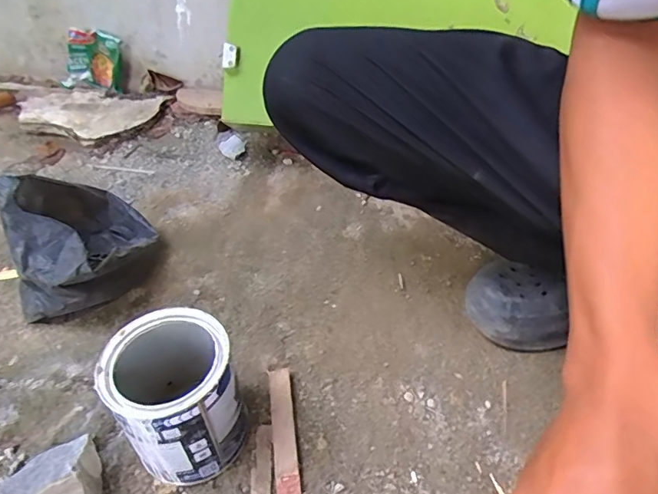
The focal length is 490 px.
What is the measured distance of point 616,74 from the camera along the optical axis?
301 millimetres

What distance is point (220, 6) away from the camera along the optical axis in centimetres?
109.4

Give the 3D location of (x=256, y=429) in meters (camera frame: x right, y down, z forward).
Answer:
(-0.074, 0.186, 0.497)

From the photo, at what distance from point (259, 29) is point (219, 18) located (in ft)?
1.303

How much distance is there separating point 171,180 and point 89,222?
16.5cm

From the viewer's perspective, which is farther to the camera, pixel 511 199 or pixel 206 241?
pixel 206 241

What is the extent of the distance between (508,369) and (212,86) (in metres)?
0.810

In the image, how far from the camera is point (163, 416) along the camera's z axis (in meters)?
0.381

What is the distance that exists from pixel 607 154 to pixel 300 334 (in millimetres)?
395

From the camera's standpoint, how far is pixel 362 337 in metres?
0.591

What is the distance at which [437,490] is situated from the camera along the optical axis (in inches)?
18.32

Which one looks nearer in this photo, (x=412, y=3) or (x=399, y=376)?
(x=399, y=376)

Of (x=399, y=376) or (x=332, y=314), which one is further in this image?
(x=332, y=314)

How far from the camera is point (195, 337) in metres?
0.492

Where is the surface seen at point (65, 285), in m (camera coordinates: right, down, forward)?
(-0.290, 0.043, 0.537)

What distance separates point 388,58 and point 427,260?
1.026 feet

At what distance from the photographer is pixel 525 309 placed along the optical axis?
0.548 m

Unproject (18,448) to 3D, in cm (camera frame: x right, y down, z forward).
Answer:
(-31.5, 20.5, 49.5)

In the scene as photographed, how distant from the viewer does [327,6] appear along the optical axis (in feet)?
2.498

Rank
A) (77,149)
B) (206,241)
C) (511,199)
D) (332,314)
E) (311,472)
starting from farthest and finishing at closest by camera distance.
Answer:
(77,149) → (206,241) → (332,314) → (311,472) → (511,199)

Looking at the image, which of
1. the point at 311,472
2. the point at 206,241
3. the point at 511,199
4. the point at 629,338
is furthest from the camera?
the point at 206,241

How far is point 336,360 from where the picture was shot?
56.6 cm

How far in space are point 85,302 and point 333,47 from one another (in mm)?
404
